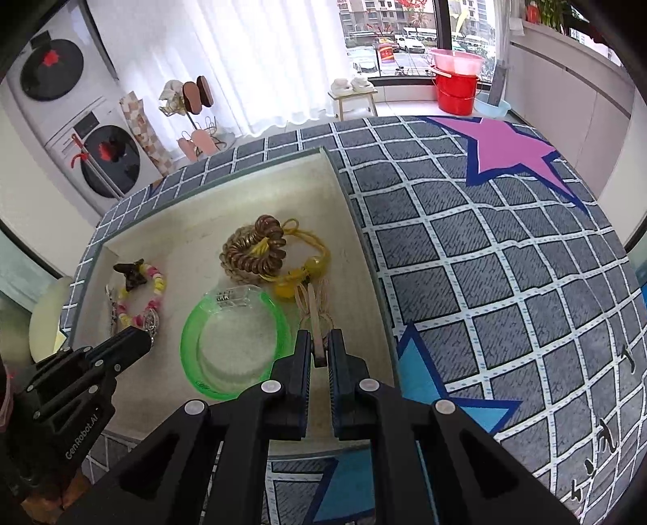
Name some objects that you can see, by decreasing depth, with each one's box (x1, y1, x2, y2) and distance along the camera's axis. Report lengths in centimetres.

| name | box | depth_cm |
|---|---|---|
| red bucket | [436, 70, 479, 116] | 107.1 |
| white rectangular tray | [73, 149, 393, 456] | 21.6 |
| colorful beaded bracelet | [116, 262, 166, 328] | 19.8 |
| brown spiral hair tie | [220, 215, 286, 283] | 16.8 |
| yellow hair tie | [249, 218, 331, 298] | 15.8 |

